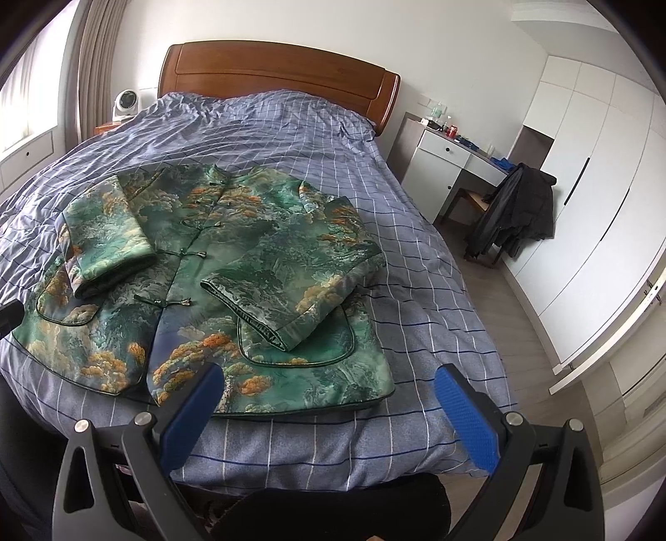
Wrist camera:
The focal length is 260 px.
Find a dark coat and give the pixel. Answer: column 516, row 207
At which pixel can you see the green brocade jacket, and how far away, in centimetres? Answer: column 233, row 266, 32 cm
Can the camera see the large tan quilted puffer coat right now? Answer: no
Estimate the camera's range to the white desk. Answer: approx. 152 cm
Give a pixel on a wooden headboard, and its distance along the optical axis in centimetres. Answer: column 274, row 75, 132 cm
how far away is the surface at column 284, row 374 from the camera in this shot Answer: approx. 26 cm
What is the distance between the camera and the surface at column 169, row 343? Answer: approx. 24 cm
